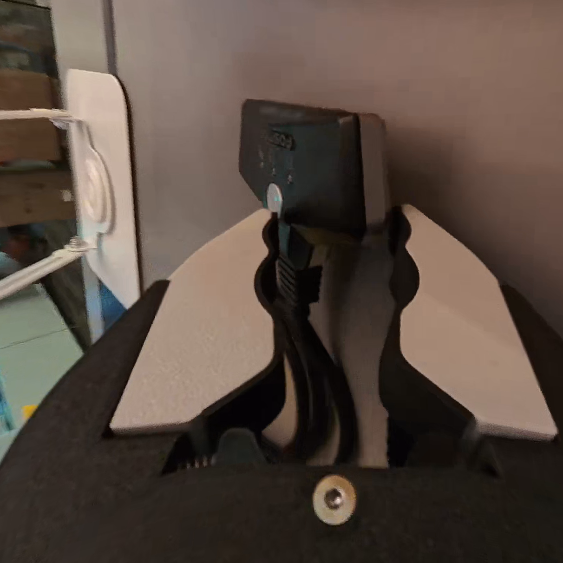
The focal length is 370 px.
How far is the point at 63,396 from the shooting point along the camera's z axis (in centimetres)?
7.5

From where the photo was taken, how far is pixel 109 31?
0.308m

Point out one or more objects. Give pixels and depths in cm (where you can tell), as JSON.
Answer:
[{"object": "HDMI switch", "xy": [309, 163], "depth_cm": 11.9}, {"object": "black cable", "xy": [299, 322]}]

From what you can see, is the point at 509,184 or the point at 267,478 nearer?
the point at 267,478

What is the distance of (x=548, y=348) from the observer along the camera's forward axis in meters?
0.071

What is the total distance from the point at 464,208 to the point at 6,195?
3.343 meters

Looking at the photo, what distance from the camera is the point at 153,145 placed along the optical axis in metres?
0.294

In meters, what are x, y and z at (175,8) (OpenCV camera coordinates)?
(-0.064, -0.169, 0.224)

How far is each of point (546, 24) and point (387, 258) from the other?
93 mm

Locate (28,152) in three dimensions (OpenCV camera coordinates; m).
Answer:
(-1.597, -0.864, 2.623)

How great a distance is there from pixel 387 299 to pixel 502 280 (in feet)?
0.164

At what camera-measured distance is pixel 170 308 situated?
9.0 centimetres

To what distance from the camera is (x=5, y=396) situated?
409.3 centimetres

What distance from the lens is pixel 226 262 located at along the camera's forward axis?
10.2cm

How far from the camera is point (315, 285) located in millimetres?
167
